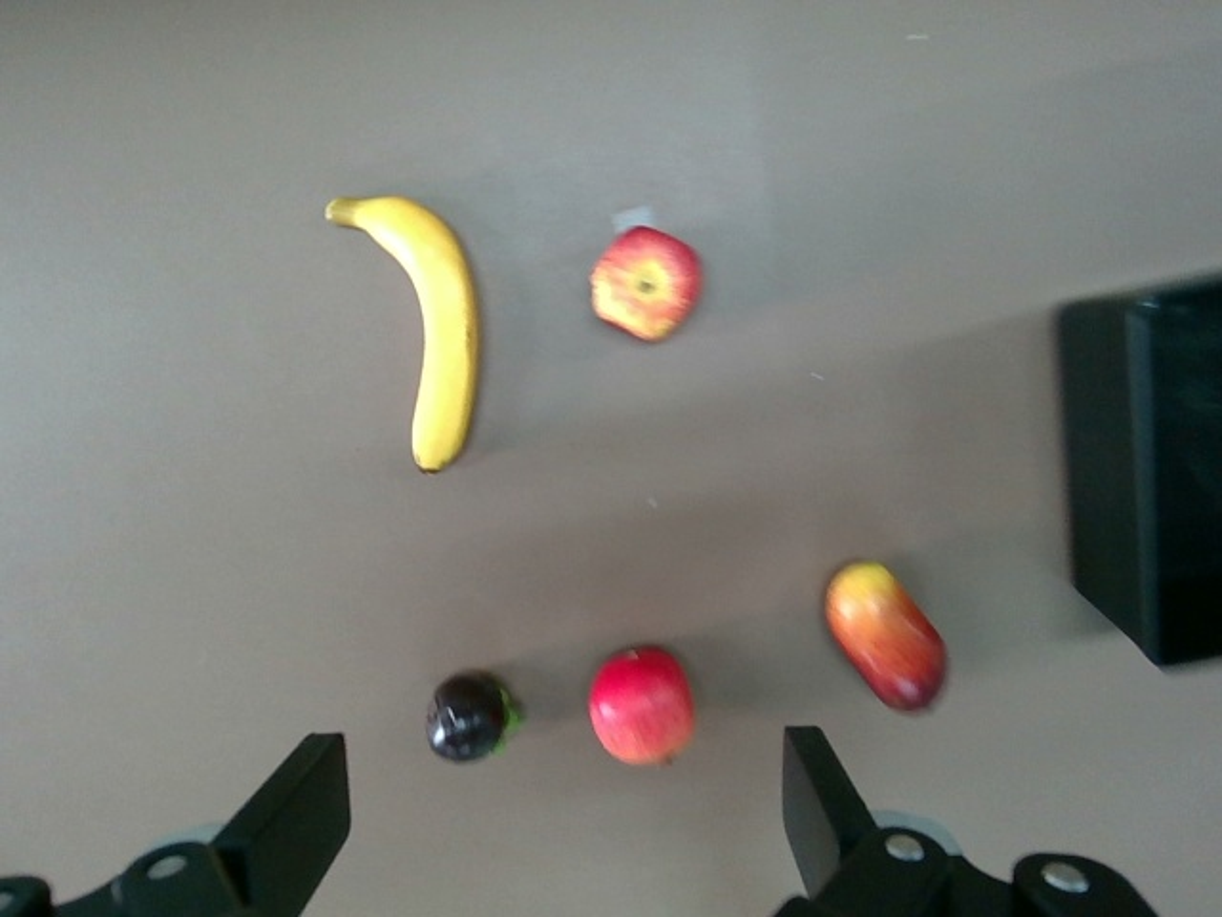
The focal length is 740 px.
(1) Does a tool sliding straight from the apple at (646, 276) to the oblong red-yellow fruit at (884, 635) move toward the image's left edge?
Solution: No
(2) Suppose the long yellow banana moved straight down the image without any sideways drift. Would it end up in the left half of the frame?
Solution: Yes
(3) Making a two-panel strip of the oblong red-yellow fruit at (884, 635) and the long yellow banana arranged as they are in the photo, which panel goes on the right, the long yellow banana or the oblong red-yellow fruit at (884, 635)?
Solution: The oblong red-yellow fruit
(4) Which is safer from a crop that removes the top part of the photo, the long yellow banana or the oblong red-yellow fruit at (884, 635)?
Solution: The oblong red-yellow fruit
